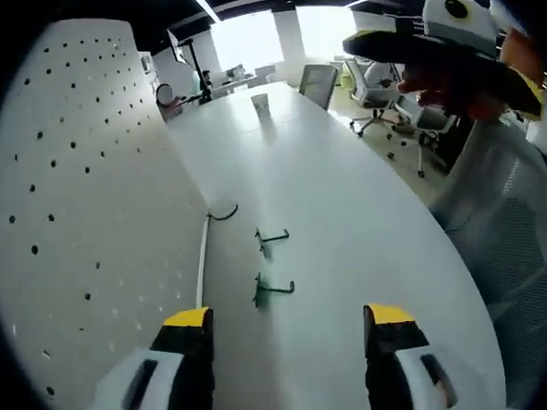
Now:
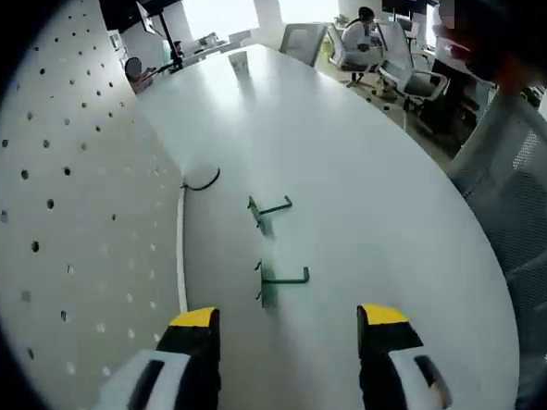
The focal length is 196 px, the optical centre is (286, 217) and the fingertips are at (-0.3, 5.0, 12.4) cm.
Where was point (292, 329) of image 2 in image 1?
[277, 331]
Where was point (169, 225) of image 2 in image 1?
[194, 248]
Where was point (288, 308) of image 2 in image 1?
[276, 312]
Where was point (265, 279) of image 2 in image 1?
[260, 286]
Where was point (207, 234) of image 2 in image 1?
[224, 257]
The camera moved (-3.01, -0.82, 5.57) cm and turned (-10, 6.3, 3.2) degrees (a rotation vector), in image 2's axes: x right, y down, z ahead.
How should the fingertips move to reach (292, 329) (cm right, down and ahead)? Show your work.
Same point in image 1: (277, 331)
Lens distortion: too large to triangulate
Depth ~ 14.4 cm
Right of the camera ~ 0.4 cm
Down from the camera ~ 9.2 cm
From the fingertips = (right, down, depth) - fingertips = (0.4, 9.2, 14.4) - (-0.3, 5.0, 12.4) = (0.7, 4.2, 2.0) cm
Would the fingertips close on that exact spot? no
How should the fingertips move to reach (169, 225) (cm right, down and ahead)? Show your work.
Same point in image 1: (194, 248)
Lens distortion: too large to triangulate
Depth ~ 18.6 cm
Right of the camera ~ -12.7 cm
Down from the camera ~ 0.8 cm
From the fingertips = (right, down, depth) - fingertips = (-12.7, 0.8, 18.6) - (-0.3, 5.0, 12.4) = (-12.4, -4.2, 6.2) cm
Would the fingertips close on that exact spot? no
